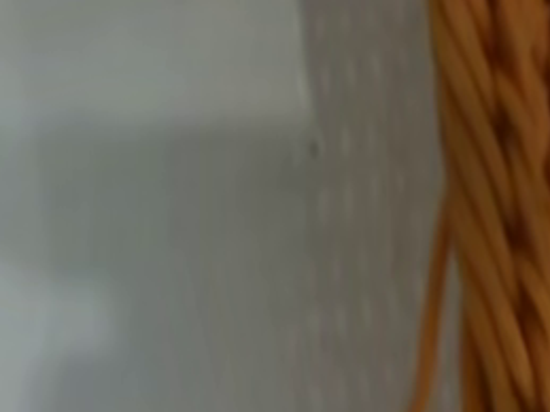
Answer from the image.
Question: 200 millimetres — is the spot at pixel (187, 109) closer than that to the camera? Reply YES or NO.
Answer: NO

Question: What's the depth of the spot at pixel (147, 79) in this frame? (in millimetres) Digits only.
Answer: 280

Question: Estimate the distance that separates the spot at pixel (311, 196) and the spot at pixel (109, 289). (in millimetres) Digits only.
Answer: 47

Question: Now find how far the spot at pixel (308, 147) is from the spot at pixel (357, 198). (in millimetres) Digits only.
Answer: 15

